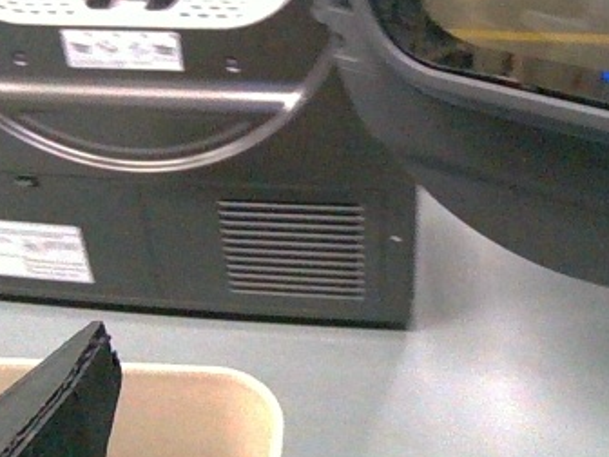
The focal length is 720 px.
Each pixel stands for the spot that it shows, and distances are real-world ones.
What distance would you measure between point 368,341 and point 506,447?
0.24 metres

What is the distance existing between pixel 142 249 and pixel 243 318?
18.0 centimetres

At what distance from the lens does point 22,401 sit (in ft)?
0.28

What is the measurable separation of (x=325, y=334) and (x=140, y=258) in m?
0.27

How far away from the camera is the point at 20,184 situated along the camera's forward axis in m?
0.82

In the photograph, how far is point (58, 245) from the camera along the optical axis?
864 mm

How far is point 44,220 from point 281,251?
0.28 meters

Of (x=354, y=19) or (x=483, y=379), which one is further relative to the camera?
(x=483, y=379)

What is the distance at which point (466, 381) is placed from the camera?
869mm

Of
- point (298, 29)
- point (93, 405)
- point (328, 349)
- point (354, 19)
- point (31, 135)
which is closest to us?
point (93, 405)

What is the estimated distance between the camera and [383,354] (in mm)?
922

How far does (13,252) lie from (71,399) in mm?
851

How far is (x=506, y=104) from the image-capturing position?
50.2 centimetres

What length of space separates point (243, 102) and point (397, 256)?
23.9 cm

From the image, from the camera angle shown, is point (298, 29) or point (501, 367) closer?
point (298, 29)

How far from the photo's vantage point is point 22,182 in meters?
0.82

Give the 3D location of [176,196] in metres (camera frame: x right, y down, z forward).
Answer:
(-0.140, -0.036, 0.802)

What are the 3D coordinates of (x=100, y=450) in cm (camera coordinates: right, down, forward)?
(-2.6, 2.8, 9.5)

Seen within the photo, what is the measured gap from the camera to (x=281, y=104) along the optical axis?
0.72 m

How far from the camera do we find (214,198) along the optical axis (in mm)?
795

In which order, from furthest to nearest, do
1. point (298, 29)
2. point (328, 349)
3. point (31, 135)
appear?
point (328, 349)
point (31, 135)
point (298, 29)

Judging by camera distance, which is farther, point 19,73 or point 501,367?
point 501,367

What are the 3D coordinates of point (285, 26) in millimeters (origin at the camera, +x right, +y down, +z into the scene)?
(-18, -194, 679)
